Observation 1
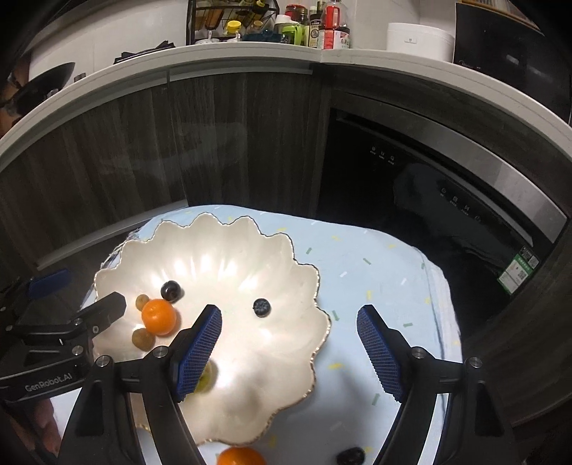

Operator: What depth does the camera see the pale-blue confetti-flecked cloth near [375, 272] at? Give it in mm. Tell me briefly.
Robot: Approximately 316 mm.
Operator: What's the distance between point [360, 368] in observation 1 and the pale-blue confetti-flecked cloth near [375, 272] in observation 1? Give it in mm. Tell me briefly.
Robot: roughly 152 mm
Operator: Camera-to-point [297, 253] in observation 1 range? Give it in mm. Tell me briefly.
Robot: Approximately 342 mm.
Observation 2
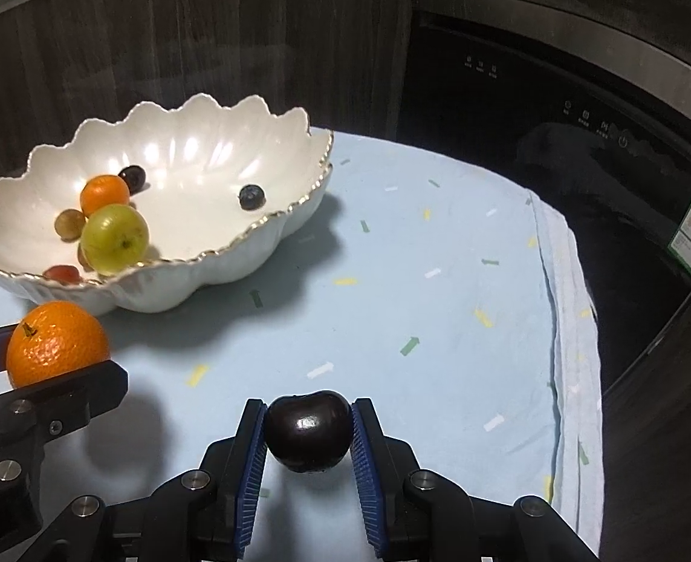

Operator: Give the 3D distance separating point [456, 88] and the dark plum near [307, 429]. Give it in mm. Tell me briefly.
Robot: Roughly 566 mm.
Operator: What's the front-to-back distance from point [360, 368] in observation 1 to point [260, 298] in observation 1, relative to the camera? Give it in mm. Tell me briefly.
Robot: Estimated 46 mm.
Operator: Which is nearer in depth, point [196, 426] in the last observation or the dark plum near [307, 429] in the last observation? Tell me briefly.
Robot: The dark plum near [307, 429] in the last observation sits closer.
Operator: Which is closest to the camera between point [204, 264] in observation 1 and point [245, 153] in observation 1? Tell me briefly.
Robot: Point [204, 264] in observation 1 is in front.
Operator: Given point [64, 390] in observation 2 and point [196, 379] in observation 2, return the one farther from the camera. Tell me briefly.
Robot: That's point [196, 379] in observation 2.
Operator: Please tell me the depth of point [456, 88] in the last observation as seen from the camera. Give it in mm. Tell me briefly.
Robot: The depth is 509 mm.
